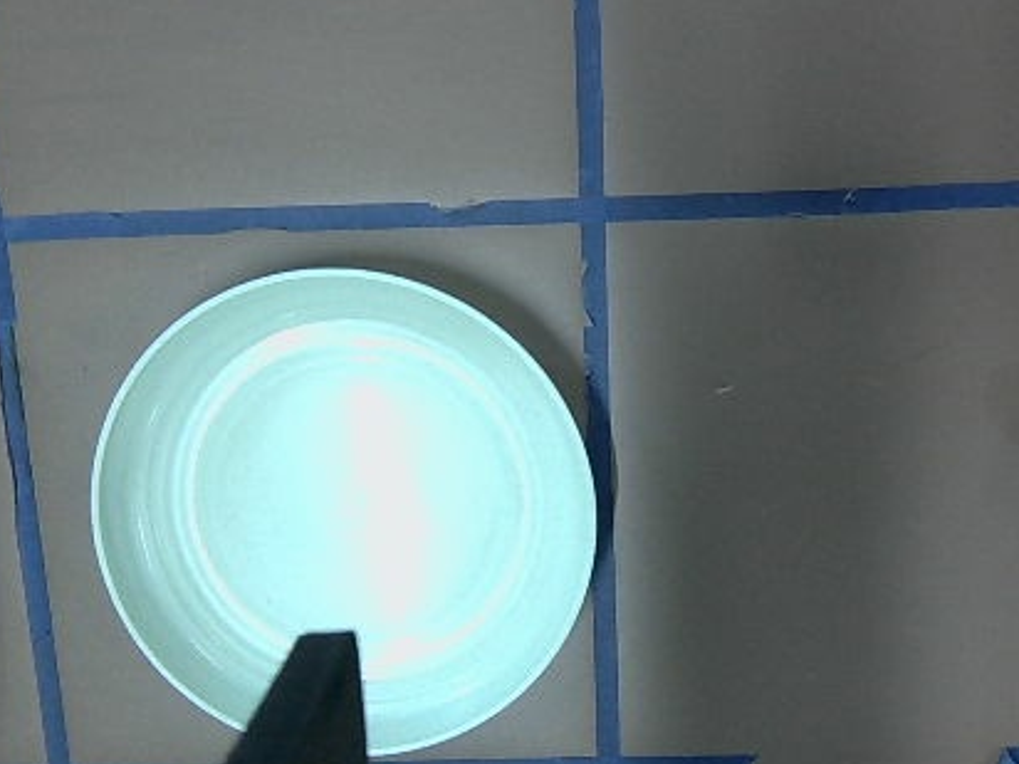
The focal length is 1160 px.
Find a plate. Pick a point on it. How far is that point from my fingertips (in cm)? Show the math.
Where the fingertips would meet: at (706, 661), depth ≈ 15.9 cm
Plate: at (337, 448), depth ≈ 46.3 cm
Ahead = object depth - fingertip depth = 46.3 - 15.9 = 30.4 cm
Right of the fingertips ≈ -12.6 cm
Down from the fingertips ≈ -1.2 cm
Distance = sqrt(ahead^2 + right^2 + down^2) = sqrt(30.4^2 + (-12.6)^2 + (-1.2)^2) = 32.9 cm
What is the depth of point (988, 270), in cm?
45.0
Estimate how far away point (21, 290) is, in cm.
45.6
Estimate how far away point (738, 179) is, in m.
0.444
